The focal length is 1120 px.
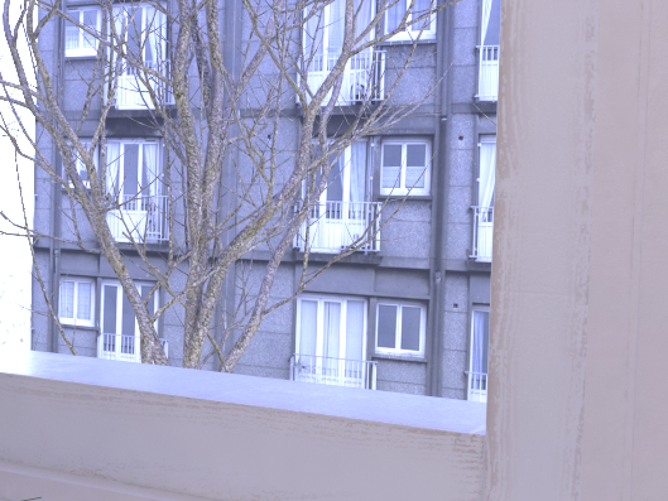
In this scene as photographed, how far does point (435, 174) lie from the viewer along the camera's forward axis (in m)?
4.66

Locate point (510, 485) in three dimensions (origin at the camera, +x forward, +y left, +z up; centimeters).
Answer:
(107, -17, -22)

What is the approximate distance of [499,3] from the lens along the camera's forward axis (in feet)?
14.8

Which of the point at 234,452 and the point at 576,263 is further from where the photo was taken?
the point at 234,452

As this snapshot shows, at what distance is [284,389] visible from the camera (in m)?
1.32

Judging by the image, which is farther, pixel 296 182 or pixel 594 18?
pixel 296 182

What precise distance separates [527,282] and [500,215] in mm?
69

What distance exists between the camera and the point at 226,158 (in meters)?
5.13

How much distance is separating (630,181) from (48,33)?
5039 millimetres

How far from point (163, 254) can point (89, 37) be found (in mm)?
1158

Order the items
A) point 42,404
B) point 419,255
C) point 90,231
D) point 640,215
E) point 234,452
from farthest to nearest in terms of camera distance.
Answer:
point 90,231 → point 419,255 → point 42,404 → point 234,452 → point 640,215

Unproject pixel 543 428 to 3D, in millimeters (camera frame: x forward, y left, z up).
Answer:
(1060, -197, -168)

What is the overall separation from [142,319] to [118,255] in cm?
19

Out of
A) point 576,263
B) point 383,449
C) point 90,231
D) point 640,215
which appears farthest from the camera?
point 90,231

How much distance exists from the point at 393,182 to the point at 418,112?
31 cm

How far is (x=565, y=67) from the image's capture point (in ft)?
3.43

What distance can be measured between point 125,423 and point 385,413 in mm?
313

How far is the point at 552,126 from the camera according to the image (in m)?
1.05

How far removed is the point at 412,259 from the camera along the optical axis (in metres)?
4.72

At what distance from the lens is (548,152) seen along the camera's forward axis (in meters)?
1.05

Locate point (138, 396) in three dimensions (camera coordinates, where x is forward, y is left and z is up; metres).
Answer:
(1.28, 0.22, -0.17)

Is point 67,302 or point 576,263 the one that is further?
point 67,302

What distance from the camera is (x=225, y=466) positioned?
1.23 meters
